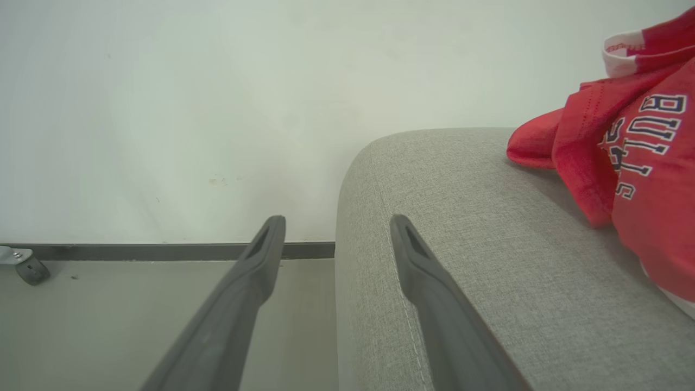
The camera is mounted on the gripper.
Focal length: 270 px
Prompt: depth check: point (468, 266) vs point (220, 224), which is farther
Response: point (220, 224)

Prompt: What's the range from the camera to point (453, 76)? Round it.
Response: 40 centimeters

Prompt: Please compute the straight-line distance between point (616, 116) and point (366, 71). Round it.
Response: 32 centimeters

